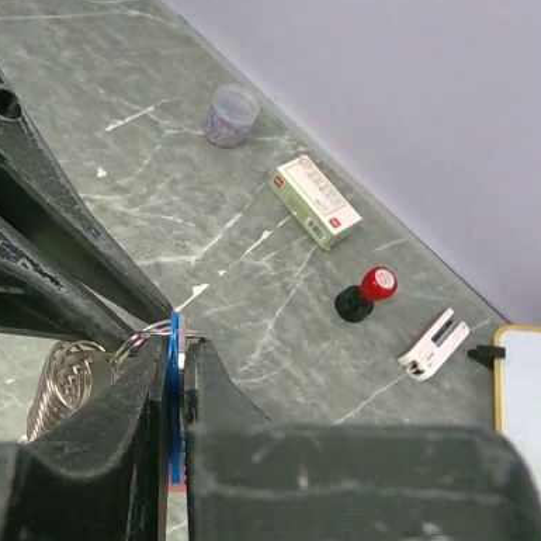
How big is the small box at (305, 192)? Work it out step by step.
Real size ~ 11.4 cm
Edges: (282, 165), (343, 235)
Apparent size = sqrt((343 - 282)**2 + (235 - 165)**2) = 93 px
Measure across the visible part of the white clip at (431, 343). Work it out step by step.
Real size ~ 3.8 cm
Edges: (423, 335), (447, 358)
Apparent size = sqrt((447 - 423)**2 + (358 - 335)**2) = 33 px
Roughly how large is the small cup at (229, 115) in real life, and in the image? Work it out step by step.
Real size ~ 7.4 cm
Edges: (216, 143), (243, 89)
Apparent size = sqrt((243 - 216)**2 + (143 - 89)**2) = 60 px
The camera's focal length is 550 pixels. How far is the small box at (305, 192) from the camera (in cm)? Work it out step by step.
Distance = focal length * real size / apparent size = 550 * 11.4 / 93 = 67.4 cm
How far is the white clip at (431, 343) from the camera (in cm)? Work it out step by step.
Distance = focal length * real size / apparent size = 550 * 3.8 / 33 = 63.3 cm
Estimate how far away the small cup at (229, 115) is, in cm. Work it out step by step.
Distance = focal length * real size / apparent size = 550 * 7.4 / 60 = 67.8 cm
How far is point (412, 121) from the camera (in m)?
0.674
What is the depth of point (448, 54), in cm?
60.0
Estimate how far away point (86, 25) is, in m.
0.740
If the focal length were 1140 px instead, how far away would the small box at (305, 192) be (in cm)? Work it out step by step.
Distance = focal length * real size / apparent size = 1140 * 11.4 / 93 = 139.7 cm
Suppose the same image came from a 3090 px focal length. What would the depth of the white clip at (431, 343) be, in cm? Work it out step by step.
Distance = focal length * real size / apparent size = 3090 * 3.8 / 33 = 355.8 cm
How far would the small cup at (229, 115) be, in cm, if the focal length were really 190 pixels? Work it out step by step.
Distance = focal length * real size / apparent size = 190 * 7.4 / 60 = 23.4 cm
